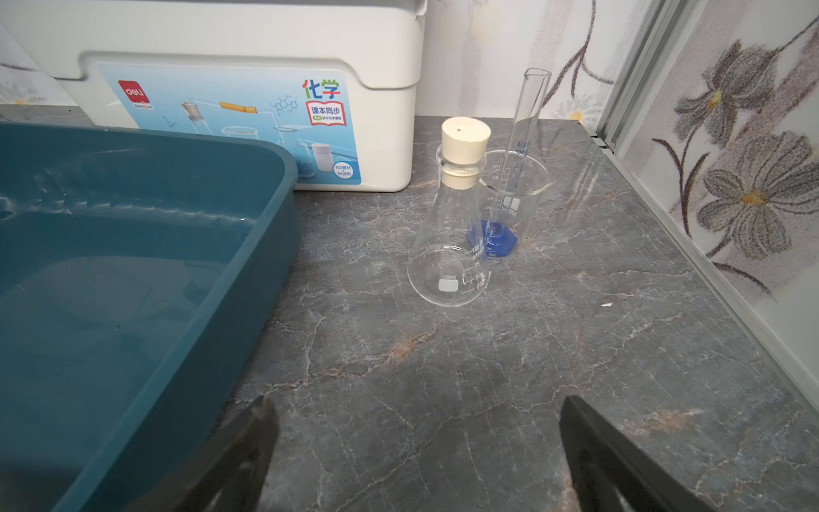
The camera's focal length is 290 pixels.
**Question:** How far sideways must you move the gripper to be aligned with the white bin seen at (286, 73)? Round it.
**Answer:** 9 centimeters to the left, more or less.

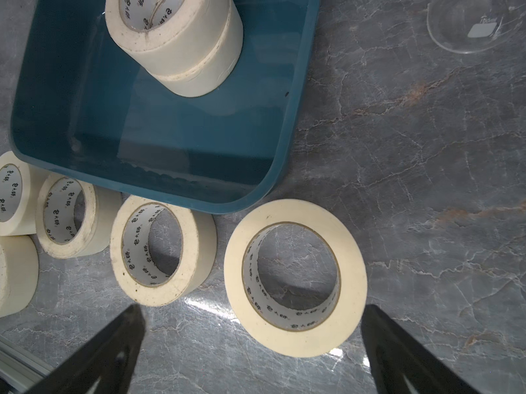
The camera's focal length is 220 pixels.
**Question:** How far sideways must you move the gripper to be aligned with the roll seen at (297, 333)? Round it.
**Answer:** 4 centimeters to the right, more or less.

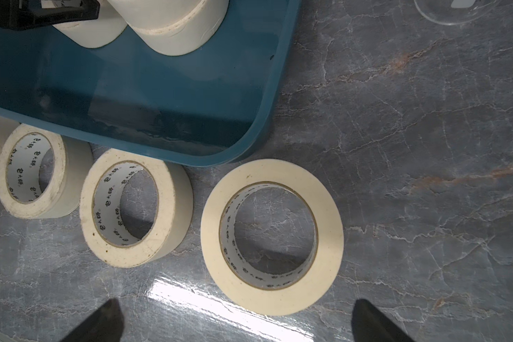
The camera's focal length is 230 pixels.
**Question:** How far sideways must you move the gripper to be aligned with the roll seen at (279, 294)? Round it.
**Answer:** 3 centimeters to the right, more or less.

